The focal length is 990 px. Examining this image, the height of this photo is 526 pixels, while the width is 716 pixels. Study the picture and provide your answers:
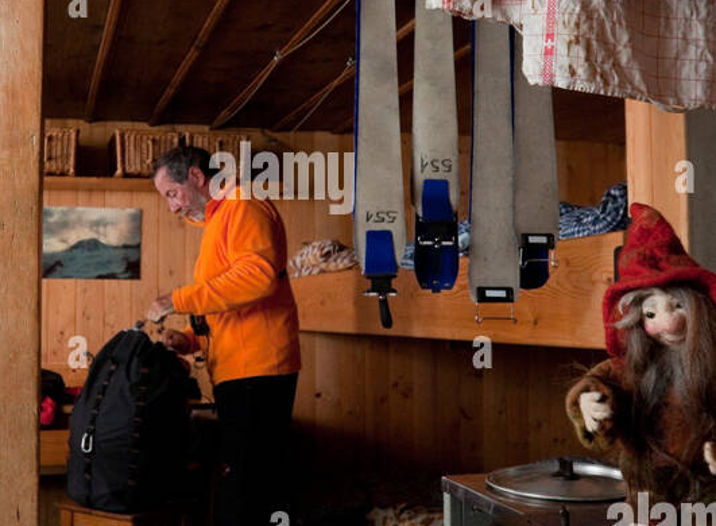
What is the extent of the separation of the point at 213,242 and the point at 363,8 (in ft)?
3.84

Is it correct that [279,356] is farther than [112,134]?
No

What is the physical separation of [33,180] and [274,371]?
1394 millimetres

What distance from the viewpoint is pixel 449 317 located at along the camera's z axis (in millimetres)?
3869

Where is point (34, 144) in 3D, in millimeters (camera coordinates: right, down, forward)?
(-783, -285, 2323)

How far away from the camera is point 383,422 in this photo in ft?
22.1

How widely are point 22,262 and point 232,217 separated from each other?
4.02 feet

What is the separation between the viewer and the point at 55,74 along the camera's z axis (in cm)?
562

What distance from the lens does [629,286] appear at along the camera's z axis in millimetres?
1557

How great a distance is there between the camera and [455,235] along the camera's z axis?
99.8 inches

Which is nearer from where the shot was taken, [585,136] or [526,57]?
[526,57]

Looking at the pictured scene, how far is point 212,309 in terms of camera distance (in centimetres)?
335

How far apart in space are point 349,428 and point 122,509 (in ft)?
11.3

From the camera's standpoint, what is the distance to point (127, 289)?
269 inches

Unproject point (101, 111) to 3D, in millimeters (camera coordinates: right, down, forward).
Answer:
(-1735, -1024, 6523)

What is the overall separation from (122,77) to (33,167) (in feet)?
11.5

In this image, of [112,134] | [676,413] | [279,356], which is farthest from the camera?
[112,134]

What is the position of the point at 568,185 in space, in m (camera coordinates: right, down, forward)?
(1.56, -0.59, 7.55)

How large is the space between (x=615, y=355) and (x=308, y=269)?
3.83 meters

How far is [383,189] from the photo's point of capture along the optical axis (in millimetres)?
2540

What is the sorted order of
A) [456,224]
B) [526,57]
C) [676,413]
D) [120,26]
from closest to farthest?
[676,413], [526,57], [456,224], [120,26]

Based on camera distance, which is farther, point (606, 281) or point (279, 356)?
point (279, 356)

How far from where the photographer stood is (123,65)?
5406 mm
